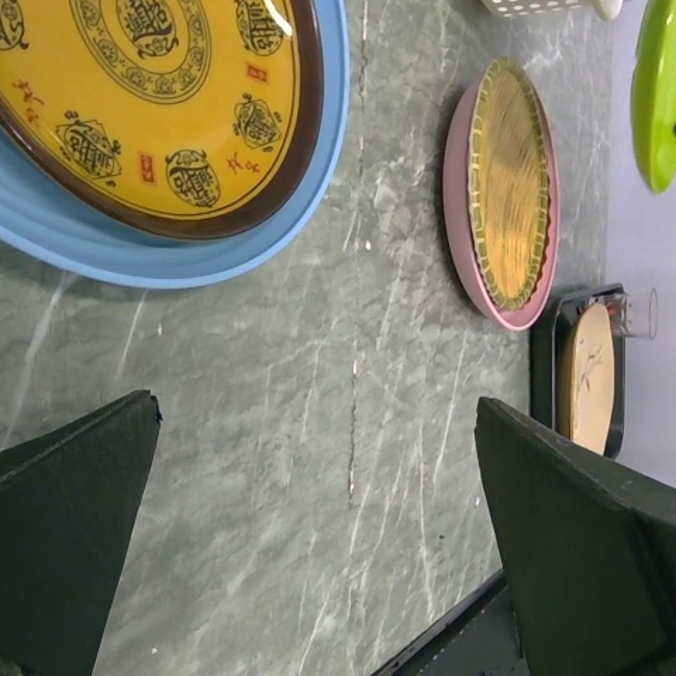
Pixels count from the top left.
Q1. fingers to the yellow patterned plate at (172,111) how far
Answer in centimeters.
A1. ~12 centimeters.

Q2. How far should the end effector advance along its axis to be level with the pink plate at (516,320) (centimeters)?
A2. ~20 centimeters.

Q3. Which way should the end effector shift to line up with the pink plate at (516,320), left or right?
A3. Right.

